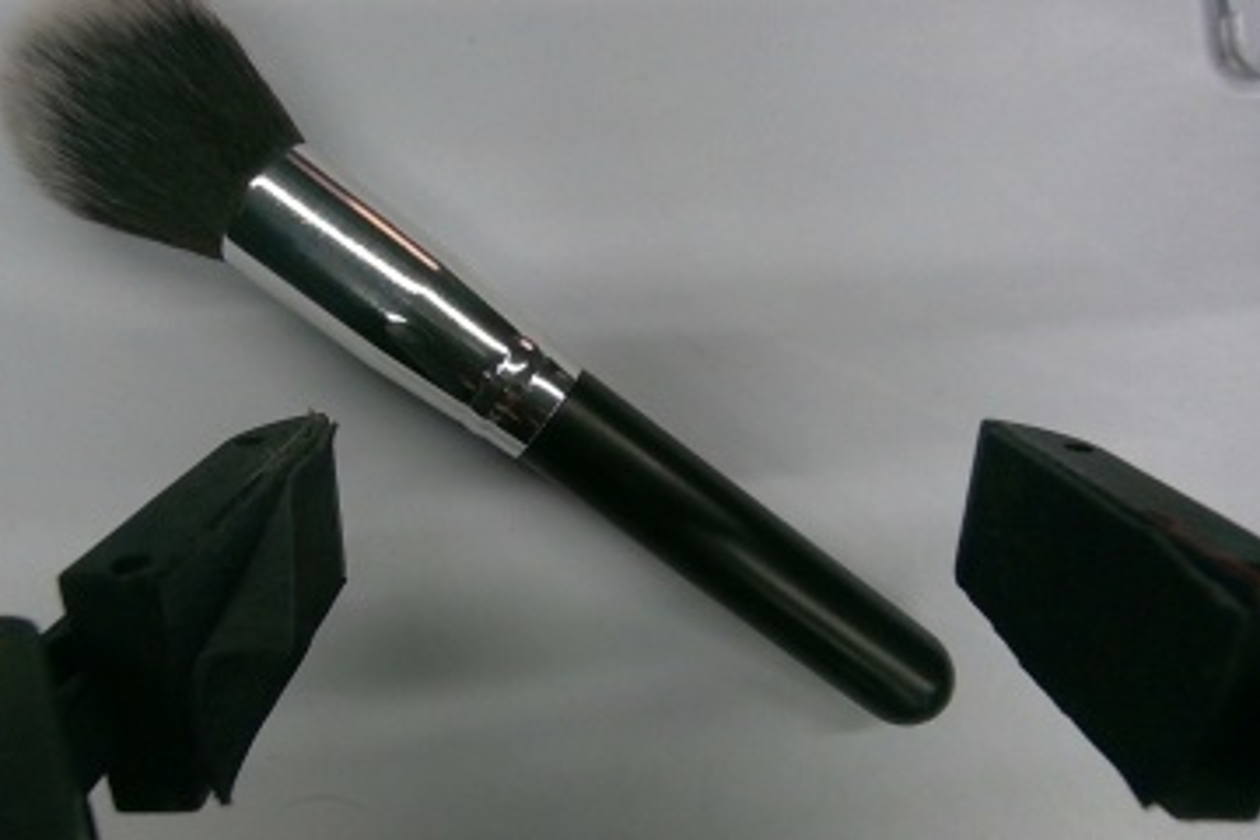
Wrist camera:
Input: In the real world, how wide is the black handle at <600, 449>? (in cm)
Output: 1.5 centimetres.
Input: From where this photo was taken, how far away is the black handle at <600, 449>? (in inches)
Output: 4.3 inches.
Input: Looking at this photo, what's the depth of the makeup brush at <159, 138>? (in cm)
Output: 9.6 centimetres.
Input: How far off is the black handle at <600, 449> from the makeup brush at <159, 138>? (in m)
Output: 0.070 metres.
